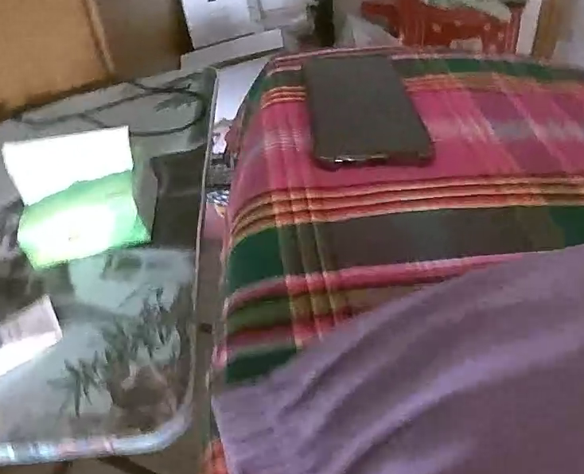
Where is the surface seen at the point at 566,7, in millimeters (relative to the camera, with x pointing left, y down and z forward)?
(-887, -875, 1380)

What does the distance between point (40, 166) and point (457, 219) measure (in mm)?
366

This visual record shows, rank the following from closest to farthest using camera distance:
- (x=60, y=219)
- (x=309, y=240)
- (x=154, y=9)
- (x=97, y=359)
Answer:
(x=309, y=240) → (x=97, y=359) → (x=60, y=219) → (x=154, y=9)

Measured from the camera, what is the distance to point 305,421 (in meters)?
0.181

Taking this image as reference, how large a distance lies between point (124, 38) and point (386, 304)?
85.2 centimetres

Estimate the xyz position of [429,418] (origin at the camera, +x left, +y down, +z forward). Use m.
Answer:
(-0.055, 0.071, 0.179)

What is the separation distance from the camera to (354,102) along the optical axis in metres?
0.357

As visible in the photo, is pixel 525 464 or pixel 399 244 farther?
pixel 399 244

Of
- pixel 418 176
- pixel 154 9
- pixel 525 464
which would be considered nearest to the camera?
pixel 525 464

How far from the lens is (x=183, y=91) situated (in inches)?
27.01

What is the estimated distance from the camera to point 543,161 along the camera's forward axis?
0.314m

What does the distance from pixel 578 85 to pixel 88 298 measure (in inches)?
19.91

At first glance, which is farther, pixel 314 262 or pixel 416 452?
pixel 314 262

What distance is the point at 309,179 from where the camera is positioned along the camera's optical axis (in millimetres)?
303

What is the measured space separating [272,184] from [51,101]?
0.744 metres

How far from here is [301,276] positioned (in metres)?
0.248

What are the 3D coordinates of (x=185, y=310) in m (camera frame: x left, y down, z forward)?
(0.090, 0.060, 0.406)

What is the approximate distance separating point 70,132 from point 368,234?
21.76 inches

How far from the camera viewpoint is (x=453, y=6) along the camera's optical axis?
96.0cm

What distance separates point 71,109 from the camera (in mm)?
711

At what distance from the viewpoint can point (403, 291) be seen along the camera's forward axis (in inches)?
9.36

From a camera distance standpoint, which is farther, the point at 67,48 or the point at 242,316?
the point at 67,48

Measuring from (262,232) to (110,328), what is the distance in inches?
8.16
